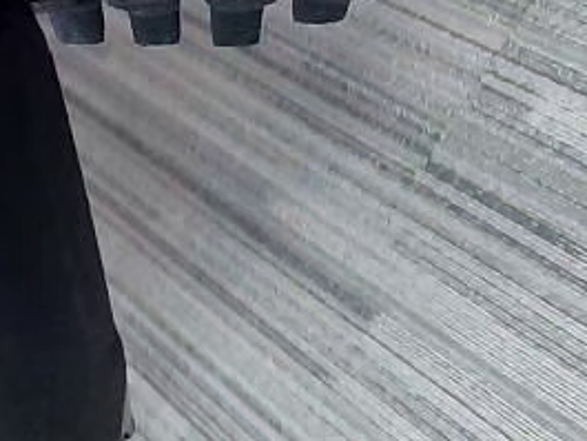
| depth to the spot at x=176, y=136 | 72.8 centimetres |
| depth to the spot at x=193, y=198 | 72.4 centimetres |
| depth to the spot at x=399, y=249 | 65.4 centimetres |
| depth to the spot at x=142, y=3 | 10.8 centimetres |
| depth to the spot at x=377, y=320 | 66.3 centimetres |
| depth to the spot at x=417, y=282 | 65.0 centimetres |
